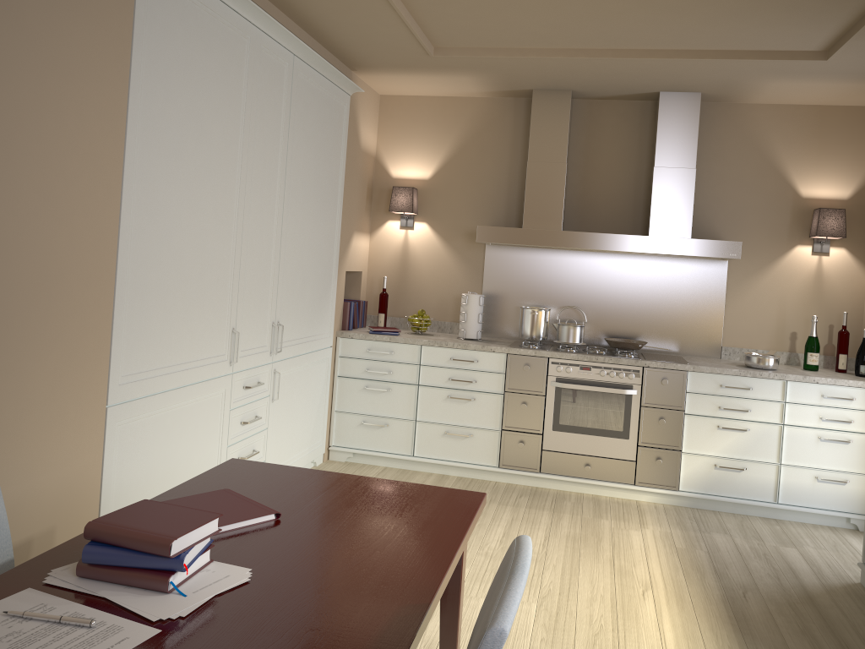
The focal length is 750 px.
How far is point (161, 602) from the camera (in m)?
1.360
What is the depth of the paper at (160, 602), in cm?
136.0
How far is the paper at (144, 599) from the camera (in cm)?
136.0
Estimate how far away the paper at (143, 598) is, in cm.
136.0
